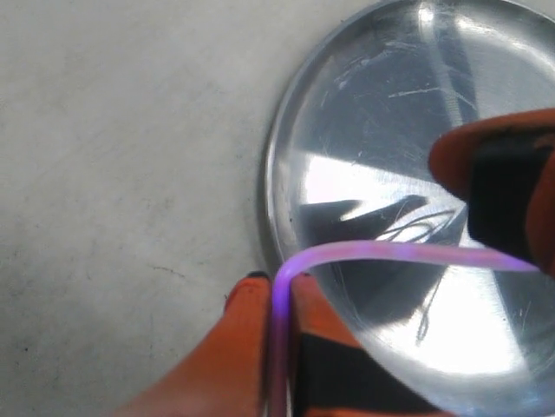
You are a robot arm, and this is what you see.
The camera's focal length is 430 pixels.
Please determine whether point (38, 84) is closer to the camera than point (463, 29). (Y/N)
Y
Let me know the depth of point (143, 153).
around 240 mm
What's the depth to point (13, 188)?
around 226 mm
